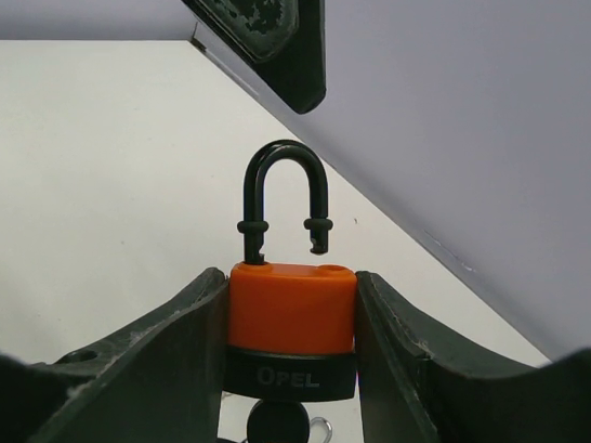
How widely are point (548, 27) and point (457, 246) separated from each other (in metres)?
0.332

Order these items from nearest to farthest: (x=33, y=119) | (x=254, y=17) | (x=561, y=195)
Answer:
(x=254, y=17) < (x=33, y=119) < (x=561, y=195)

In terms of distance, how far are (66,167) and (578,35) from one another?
63.5cm

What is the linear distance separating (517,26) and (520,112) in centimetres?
10.9

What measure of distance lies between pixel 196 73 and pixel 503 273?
638 mm

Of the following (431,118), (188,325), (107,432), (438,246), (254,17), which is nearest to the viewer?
(107,432)

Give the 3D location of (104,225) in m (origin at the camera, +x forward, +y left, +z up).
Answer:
(0.462, 0.208, -0.005)

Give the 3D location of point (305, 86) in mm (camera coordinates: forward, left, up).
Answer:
(155, -4, 49)

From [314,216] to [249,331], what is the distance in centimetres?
4.7

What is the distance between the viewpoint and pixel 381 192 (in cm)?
74.4

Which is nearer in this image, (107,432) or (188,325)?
(107,432)

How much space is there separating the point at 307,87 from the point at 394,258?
0.506 m

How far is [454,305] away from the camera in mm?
607

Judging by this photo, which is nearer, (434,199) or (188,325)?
(188,325)

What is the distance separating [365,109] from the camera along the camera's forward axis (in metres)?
0.719

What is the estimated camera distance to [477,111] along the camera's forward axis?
0.608 metres

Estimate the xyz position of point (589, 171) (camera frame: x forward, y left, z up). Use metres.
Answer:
(0.547, -0.384, 0.065)

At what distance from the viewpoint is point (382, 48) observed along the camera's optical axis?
66.6 cm

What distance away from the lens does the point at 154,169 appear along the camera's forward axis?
0.558m

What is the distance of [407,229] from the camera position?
0.710 m

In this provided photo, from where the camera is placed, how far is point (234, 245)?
518mm

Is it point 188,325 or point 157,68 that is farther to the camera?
point 157,68

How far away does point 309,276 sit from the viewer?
136 mm
